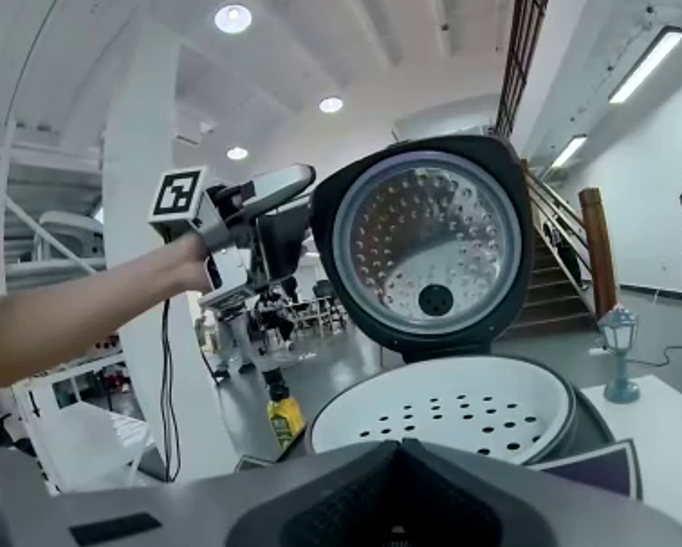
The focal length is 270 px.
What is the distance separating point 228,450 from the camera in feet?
3.690

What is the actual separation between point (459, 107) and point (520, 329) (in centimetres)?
634.1

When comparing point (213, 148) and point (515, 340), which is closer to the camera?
point (515, 340)

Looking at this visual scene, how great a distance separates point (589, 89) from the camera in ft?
6.348

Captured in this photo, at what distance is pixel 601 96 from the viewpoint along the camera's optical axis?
6.599ft

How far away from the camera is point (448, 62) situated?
225.68 inches

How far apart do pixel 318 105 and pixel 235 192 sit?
27.316 feet

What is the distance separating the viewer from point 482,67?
5446 millimetres

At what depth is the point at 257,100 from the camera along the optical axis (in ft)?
21.507

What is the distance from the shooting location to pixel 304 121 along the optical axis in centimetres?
750.0

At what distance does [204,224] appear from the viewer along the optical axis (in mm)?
267

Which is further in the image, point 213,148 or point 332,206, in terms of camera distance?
point 213,148

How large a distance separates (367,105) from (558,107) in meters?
5.537

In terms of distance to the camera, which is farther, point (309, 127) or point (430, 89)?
point (309, 127)

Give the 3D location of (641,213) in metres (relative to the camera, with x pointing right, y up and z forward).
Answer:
(3.679, 0.926, 2.147)

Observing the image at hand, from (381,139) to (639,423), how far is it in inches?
306.63

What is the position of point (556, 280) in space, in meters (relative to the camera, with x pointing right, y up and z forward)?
(2.318, -0.021, 2.378)

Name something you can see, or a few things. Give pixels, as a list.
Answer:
- perforated tray [444,401]
